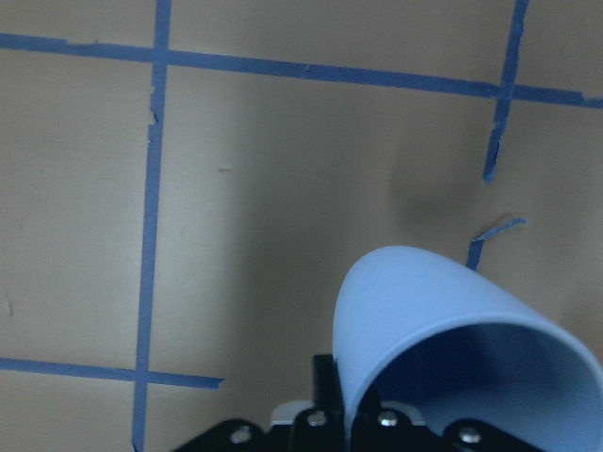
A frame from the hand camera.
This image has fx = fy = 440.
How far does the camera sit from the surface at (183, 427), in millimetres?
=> Approx. 309 mm
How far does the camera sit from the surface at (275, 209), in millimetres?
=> Approx. 306 mm
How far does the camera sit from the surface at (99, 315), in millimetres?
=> Approx. 307 mm
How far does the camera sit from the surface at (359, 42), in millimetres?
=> Approx. 301 mm
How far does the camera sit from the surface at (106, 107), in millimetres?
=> Approx. 292 mm
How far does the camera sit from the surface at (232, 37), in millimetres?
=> Approx. 292 mm
